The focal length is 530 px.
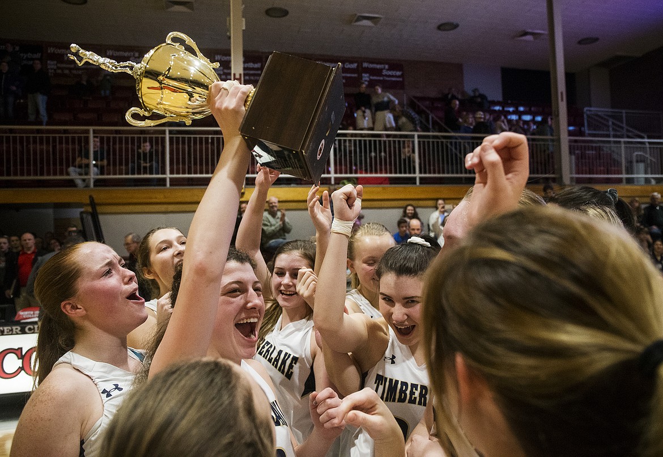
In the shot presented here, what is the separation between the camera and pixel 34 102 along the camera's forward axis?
10.2m

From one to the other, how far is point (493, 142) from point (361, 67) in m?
12.6

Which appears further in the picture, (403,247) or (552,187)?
(552,187)

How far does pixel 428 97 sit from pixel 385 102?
119 inches

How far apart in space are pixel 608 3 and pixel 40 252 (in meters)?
11.5

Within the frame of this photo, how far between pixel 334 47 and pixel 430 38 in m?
2.26

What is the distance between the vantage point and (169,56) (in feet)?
5.04

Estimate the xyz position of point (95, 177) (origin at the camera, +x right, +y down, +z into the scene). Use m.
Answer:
(-3.72, -0.80, 8.32)

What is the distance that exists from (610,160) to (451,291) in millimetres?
12904

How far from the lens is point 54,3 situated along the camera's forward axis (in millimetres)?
10195

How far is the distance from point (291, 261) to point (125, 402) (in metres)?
1.95

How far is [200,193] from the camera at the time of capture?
28.5ft

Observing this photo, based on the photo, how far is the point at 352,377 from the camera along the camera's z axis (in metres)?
2.04

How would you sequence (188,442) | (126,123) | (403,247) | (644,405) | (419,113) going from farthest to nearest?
(419,113) → (126,123) → (403,247) → (188,442) → (644,405)

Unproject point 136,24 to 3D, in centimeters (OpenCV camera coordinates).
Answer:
(-410, -429, 1109)

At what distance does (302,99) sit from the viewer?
1.28m

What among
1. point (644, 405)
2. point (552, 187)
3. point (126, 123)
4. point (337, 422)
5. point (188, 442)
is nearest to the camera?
point (644, 405)

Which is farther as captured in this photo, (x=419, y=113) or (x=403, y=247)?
(x=419, y=113)

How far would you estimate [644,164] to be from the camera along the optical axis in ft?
37.6

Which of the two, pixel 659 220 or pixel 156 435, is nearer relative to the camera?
pixel 156 435

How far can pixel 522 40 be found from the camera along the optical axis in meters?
12.6

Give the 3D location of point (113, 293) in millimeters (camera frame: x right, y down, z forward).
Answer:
(-747, 222, 1810)

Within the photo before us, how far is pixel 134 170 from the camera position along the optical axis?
9.30 m
